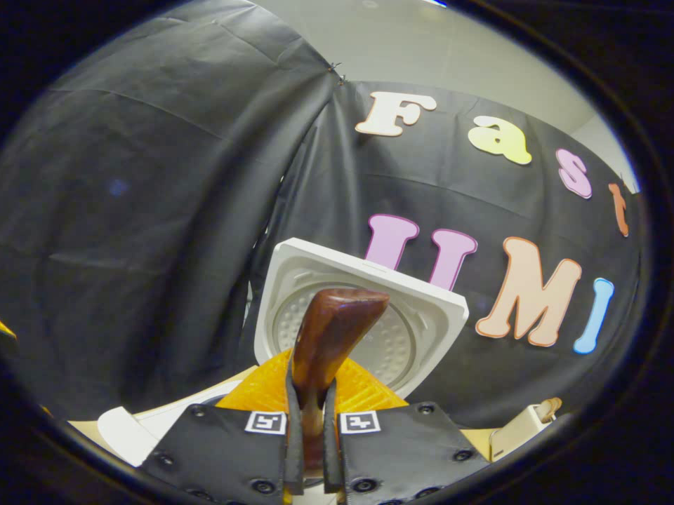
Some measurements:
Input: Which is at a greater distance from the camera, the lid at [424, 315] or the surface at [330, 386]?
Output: the lid at [424, 315]
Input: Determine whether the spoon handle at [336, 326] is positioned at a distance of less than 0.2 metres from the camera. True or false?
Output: true
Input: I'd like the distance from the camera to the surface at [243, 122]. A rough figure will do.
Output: roughly 52 centimetres
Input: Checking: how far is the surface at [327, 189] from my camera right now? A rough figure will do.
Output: roughly 60 centimetres
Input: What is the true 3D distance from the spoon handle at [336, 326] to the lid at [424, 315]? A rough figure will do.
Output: roughly 16 centimetres
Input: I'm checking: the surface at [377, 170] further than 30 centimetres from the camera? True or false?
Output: true
